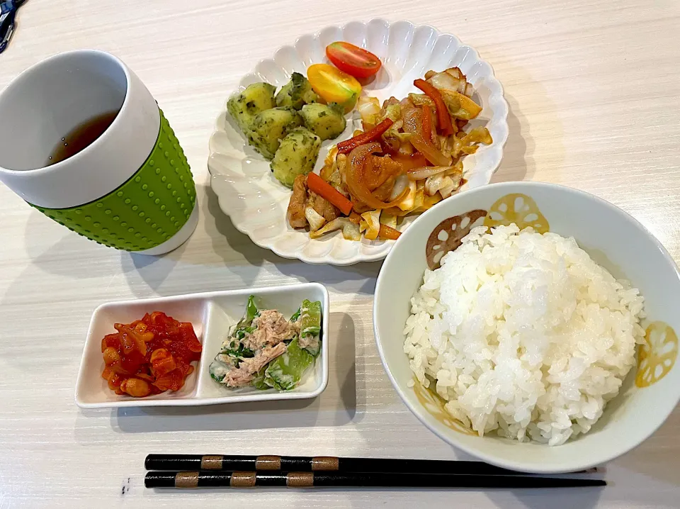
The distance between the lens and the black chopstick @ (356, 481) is 11.2 in.
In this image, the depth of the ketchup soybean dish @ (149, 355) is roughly 12.2 in.
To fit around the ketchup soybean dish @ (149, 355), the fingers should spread 2.1 in.
